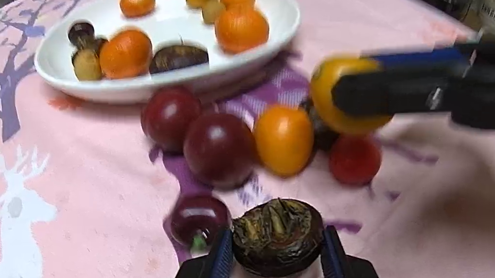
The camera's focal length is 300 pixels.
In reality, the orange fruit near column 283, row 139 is 3.3 cm wide.
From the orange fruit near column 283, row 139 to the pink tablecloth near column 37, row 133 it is 18.5 cm.
